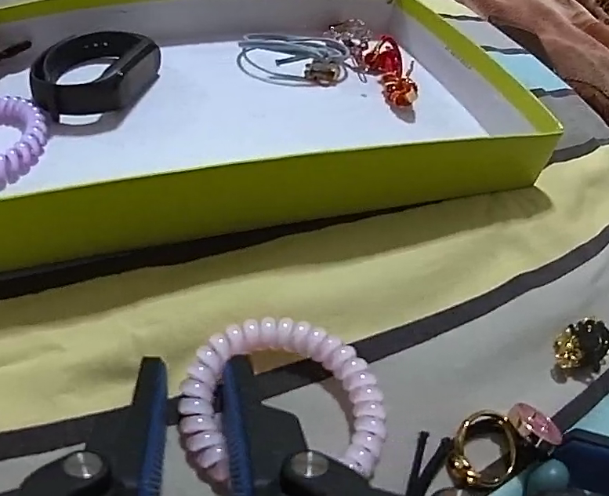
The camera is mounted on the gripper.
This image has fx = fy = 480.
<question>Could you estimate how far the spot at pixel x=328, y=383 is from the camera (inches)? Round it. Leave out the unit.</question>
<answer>5</answer>
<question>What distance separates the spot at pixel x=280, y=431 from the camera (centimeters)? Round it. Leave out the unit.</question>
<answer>9</answer>
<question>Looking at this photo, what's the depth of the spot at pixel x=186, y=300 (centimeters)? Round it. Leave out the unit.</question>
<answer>14</answer>
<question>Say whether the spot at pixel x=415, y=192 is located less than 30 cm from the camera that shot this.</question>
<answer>yes</answer>
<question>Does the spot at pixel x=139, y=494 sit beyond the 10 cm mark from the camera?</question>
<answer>no</answer>
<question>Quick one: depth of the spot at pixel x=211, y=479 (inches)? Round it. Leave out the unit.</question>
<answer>4</answer>
